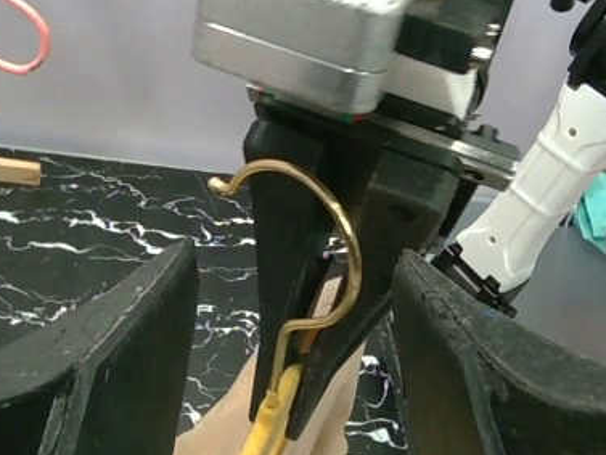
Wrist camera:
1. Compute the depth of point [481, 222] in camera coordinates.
around 58.1 centimeters
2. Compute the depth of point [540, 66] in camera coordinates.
around 79.9 centimeters
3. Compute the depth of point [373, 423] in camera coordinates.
around 61.6 centimeters
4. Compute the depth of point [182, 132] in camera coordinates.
around 79.6 centimeters
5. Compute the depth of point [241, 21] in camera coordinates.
around 12.3 centimeters
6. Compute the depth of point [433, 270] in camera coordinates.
around 12.4 centimeters
